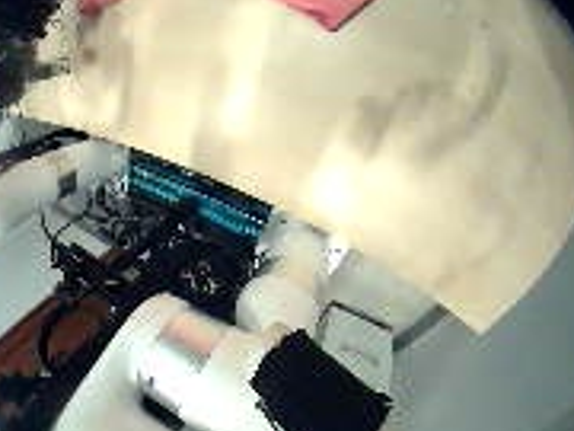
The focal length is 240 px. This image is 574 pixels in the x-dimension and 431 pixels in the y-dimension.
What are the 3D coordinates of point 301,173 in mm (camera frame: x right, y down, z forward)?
(20, -55, 335)

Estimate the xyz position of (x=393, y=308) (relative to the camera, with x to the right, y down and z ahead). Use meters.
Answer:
(0.573, 0.438, 1.188)

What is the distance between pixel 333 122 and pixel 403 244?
0.598 ft

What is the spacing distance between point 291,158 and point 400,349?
1334 millimetres

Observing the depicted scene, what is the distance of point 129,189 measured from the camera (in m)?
0.478

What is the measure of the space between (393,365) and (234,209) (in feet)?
4.192

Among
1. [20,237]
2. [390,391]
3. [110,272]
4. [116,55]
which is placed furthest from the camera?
[20,237]

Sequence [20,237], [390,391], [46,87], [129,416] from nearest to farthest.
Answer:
[129,416], [46,87], [390,391], [20,237]

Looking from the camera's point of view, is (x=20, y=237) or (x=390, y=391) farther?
(x=20, y=237)

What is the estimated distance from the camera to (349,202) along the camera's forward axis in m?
0.334

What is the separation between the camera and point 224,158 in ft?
1.147

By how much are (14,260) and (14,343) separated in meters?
0.740

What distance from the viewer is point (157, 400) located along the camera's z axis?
0.136 metres

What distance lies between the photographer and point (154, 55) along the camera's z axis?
11.78 inches

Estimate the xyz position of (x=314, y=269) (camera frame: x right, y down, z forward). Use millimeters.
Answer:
(35, 64, 296)

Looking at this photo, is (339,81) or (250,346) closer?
(250,346)

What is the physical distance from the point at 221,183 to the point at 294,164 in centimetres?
15.8

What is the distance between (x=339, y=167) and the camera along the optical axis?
32.0cm

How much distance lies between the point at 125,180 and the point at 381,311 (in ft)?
4.189

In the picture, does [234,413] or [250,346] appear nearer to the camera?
[234,413]

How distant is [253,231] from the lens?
0.443 meters

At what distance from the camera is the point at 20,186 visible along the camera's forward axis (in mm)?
227

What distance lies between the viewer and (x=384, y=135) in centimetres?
29.1
